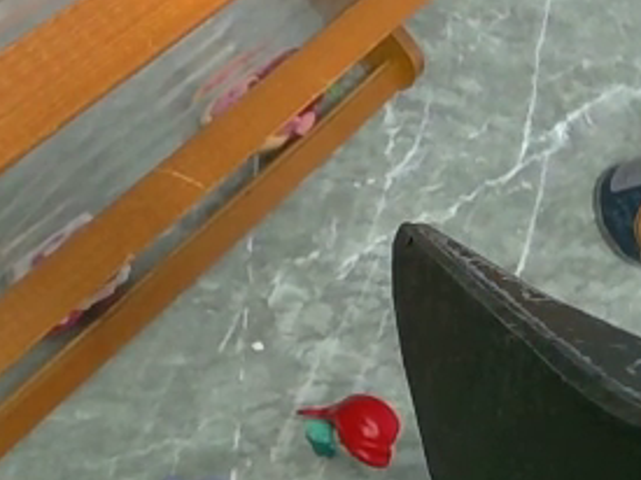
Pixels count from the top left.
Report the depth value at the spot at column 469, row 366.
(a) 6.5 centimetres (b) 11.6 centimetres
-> (b)
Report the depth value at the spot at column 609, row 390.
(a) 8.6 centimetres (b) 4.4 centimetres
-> (a)
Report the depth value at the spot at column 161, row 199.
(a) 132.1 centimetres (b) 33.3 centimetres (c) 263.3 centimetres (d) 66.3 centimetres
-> (b)
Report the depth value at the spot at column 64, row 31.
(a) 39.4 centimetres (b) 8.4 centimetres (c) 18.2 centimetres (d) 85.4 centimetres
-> (c)
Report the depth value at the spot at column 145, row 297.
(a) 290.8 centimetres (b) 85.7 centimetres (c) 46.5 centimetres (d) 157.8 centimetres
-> (c)
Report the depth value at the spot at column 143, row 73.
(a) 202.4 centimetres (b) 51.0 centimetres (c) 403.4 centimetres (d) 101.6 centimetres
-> (b)
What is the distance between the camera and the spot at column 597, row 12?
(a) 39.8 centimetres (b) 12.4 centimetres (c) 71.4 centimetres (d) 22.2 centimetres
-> (c)
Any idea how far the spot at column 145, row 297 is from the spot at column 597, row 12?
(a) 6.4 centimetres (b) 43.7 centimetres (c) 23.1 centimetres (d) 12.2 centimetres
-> (b)
